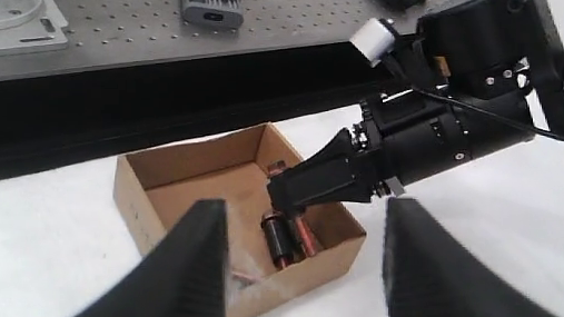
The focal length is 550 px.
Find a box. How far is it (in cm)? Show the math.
Pixel: (160, 180)
Opposite edges: (204, 142), (281, 304)
Span in pixels = √((281 − 204)² + (304 − 142)²) = 179 px
Real span ≈ 15.6 cm
Depth = focal length × real span ÷ span in pixels = 550 × 15.6 ÷ 179 = 47.9 cm
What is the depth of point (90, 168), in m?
0.489
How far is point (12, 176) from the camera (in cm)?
47.7
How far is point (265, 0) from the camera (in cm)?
72.8
